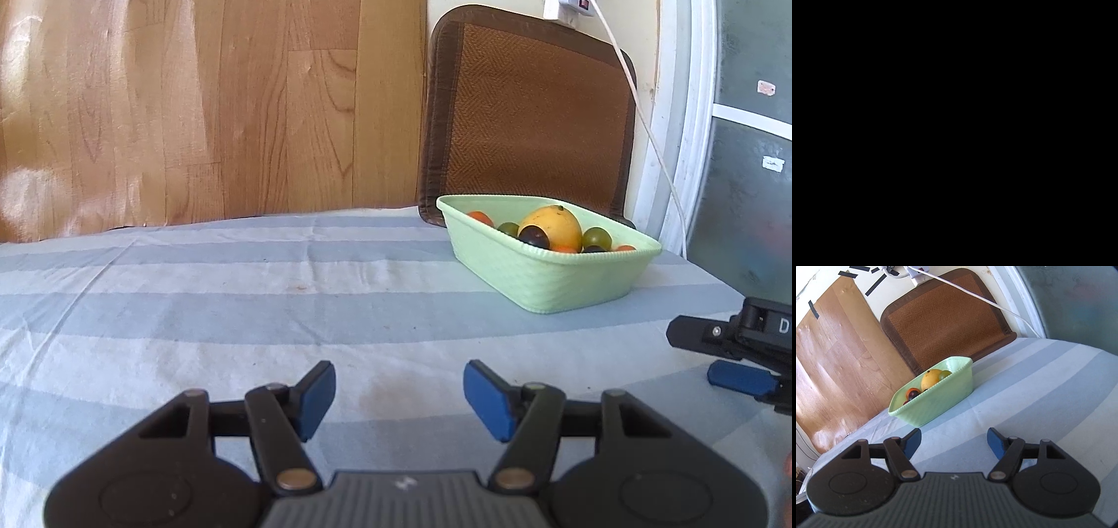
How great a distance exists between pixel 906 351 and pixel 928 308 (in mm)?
161

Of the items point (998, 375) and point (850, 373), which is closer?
point (998, 375)

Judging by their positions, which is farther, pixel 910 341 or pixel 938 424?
pixel 910 341

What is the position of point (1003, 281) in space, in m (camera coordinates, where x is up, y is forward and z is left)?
(0.402, 0.391, -0.173)

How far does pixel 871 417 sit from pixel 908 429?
1.236ft

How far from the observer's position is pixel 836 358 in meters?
0.436

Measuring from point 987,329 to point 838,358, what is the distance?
576 millimetres

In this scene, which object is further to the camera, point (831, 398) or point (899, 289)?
point (831, 398)

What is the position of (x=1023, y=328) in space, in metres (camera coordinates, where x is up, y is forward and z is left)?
(0.254, 0.482, -0.262)

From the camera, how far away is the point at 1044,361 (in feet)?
0.723

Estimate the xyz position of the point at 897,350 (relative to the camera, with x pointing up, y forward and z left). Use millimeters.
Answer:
(151, 464, 191)

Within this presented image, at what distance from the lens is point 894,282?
1.239 ft

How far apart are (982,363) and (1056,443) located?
0.975ft

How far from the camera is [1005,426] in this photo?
159 mm

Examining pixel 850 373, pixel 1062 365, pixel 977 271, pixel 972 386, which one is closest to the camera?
pixel 1062 365

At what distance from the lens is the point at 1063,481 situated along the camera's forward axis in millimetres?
43

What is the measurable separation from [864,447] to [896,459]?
0.026 metres

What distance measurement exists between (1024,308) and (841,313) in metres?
0.674

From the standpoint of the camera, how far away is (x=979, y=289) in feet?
1.389

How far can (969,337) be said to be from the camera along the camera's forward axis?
0.486 meters

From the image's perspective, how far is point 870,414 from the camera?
547 millimetres

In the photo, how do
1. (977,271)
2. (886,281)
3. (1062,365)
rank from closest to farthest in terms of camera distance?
(1062,365), (886,281), (977,271)

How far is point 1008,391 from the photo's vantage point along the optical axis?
0.211 metres
